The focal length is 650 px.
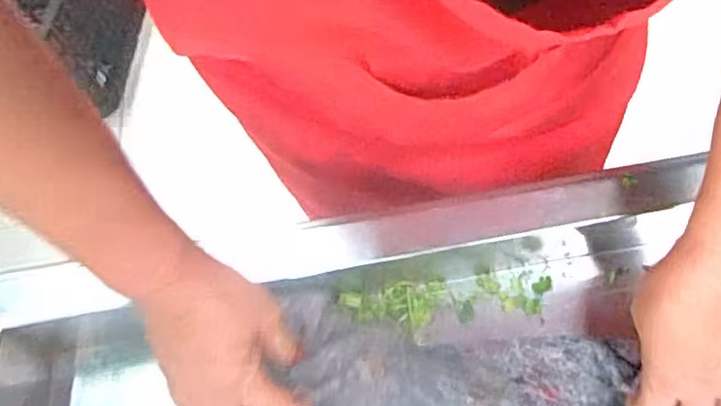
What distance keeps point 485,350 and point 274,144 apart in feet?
0.925

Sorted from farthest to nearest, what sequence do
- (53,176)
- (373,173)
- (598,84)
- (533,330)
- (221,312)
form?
(373,173) → (598,84) → (533,330) → (221,312) → (53,176)

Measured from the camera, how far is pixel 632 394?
42.3 cm

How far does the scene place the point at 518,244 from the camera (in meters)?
0.521

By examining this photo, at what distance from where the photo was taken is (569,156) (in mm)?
679

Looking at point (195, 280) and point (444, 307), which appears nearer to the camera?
point (195, 280)

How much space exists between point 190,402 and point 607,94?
16.82 inches

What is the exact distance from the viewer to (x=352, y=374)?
0.444 m

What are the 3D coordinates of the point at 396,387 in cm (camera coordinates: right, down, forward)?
(2.6, 12.0, 43.6)

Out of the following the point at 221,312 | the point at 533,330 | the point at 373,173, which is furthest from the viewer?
the point at 373,173

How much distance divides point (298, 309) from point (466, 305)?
0.129 m

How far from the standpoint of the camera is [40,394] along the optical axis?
0.541 m

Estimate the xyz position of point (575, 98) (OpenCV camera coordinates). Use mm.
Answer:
(194, -93, 555)

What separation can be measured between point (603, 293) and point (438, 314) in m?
0.133

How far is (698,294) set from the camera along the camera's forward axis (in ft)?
1.186

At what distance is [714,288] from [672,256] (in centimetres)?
3.0

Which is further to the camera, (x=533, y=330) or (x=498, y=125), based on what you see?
(x=498, y=125)

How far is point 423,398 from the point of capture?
438 millimetres

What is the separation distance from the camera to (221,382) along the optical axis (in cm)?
43.6

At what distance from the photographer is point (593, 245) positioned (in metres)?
0.527

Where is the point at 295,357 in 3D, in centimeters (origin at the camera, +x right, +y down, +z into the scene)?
(-4.1, 10.8, 47.9)

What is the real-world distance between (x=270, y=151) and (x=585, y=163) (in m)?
0.352

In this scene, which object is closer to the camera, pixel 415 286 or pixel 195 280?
pixel 195 280
